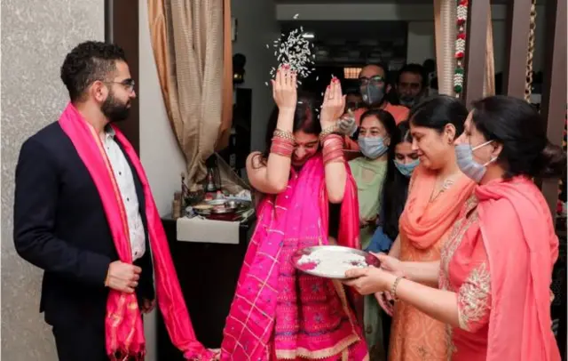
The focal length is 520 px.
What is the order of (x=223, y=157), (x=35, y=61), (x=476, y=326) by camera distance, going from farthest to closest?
(x=223, y=157) > (x=35, y=61) > (x=476, y=326)

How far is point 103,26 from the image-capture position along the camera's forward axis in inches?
86.4

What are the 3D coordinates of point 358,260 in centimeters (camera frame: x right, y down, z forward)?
(24, 25, 167)

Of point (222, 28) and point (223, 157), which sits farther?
point (223, 157)

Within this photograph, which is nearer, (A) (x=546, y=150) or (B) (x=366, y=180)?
(A) (x=546, y=150)

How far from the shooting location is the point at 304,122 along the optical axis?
178 centimetres

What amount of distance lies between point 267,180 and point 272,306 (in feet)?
1.37

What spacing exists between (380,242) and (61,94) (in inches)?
57.8

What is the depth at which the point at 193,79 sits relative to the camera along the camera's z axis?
9.39 feet

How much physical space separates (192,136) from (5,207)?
1250 mm

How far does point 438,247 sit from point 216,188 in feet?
5.36

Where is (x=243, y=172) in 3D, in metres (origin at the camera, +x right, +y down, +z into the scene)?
(-0.36, -0.08, 4.65)

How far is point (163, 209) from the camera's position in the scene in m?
2.87

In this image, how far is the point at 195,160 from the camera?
3.03 m

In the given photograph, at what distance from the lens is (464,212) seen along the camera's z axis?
1531 millimetres

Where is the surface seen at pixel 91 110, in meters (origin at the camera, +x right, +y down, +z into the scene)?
(-0.62, -0.23, 1.69)

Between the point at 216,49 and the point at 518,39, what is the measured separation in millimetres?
1576

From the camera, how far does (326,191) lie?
1763mm

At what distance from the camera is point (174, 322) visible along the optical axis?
1.93 meters

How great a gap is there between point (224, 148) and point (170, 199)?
1.78 feet

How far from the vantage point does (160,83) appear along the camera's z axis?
2.81 metres

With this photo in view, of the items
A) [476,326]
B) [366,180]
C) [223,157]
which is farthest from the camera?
[223,157]

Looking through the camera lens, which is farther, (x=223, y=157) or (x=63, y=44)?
(x=223, y=157)
